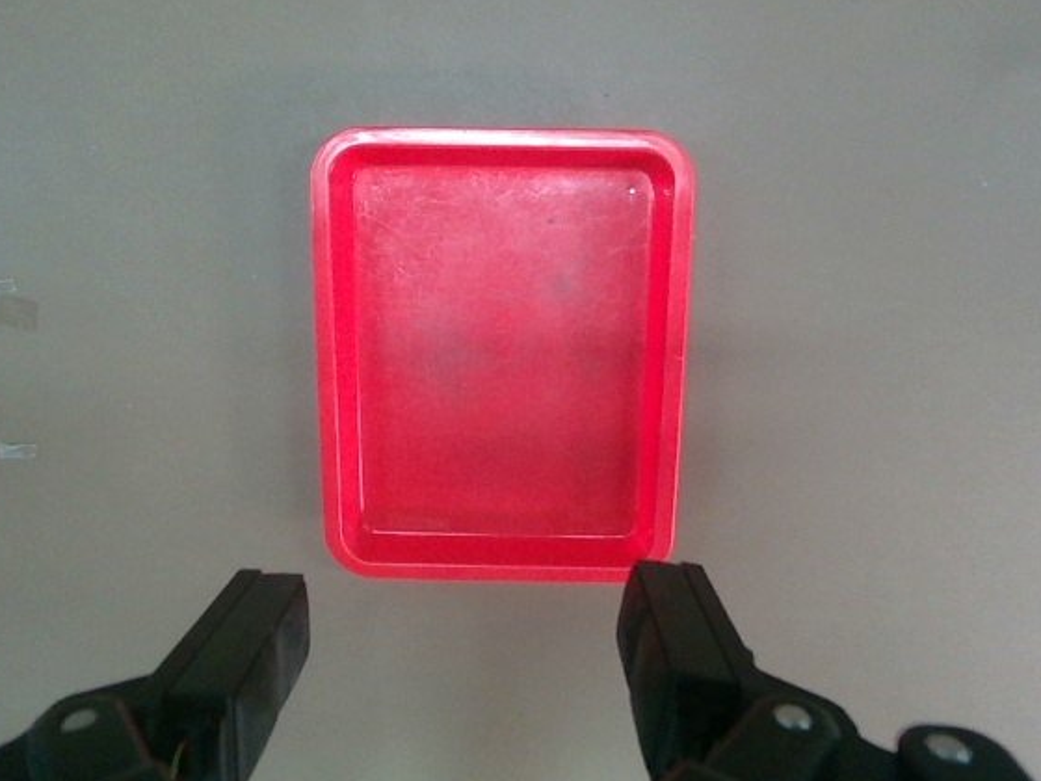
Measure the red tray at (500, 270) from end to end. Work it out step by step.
Physical size ≈ 32.9 cm
Endpoints: (497, 576), (502, 130)
Apparent size = √((502 − 497)² + (576 − 130)²) = 446 px
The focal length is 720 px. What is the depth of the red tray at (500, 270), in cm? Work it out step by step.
Distance from the camera = focal length × physical size / apparent size = 720 × 32.9 / 446 = 53.1 cm
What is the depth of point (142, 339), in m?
0.550
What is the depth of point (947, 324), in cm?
53.5
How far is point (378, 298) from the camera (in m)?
0.537
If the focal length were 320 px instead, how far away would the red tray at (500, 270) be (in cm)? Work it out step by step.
Distance from the camera = focal length × physical size / apparent size = 320 × 32.9 / 446 = 23.6 cm
